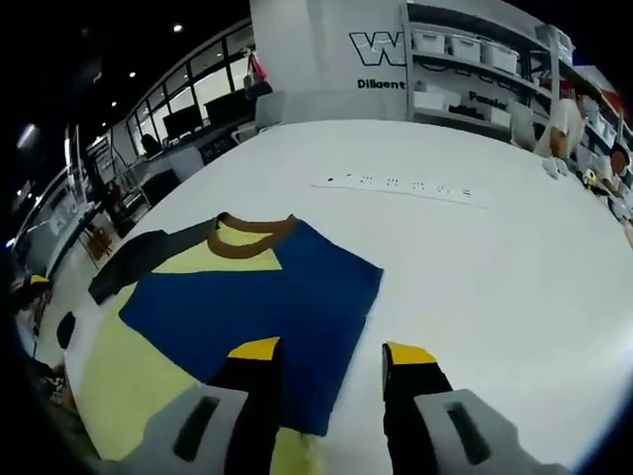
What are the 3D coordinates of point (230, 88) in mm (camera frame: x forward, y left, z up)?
(2442, 1624, 2658)

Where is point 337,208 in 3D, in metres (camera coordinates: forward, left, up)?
(0.274, -0.013, 0.052)

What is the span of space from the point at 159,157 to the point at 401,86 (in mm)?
2845

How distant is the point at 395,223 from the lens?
9.43 inches

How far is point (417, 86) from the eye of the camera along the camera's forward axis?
1423mm

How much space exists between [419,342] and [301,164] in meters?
0.390

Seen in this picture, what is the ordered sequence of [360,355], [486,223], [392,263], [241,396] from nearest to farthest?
[241,396], [360,355], [392,263], [486,223]

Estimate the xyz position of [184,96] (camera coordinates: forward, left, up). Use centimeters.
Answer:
(257.9, 288.1, 303.3)

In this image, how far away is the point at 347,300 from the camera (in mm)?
169

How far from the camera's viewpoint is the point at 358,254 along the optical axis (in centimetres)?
21.0

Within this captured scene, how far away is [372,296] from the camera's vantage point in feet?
0.556

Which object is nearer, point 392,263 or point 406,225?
point 392,263

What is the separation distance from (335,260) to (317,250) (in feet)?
0.076

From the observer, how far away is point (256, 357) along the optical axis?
0.261 ft

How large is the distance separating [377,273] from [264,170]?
0.354m

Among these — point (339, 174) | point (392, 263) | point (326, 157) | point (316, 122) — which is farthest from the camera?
point (316, 122)

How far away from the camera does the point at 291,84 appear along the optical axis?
1.807 m

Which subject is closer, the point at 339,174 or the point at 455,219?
the point at 455,219

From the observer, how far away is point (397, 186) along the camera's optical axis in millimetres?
302

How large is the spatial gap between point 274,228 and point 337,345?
6.43 inches

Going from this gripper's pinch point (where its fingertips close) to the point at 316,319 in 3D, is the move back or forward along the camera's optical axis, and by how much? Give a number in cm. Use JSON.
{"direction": "forward", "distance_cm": 3.0}

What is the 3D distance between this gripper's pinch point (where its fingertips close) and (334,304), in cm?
4.1

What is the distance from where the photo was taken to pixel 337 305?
0.166 m

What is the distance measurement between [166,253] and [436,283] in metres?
0.360

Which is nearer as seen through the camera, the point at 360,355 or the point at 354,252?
the point at 360,355

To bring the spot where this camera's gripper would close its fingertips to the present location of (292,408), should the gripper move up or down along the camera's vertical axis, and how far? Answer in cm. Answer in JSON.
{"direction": "down", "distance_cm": 5.3}

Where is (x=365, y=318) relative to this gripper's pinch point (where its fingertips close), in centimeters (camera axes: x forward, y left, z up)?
(2.8, -1.8, 0.0)
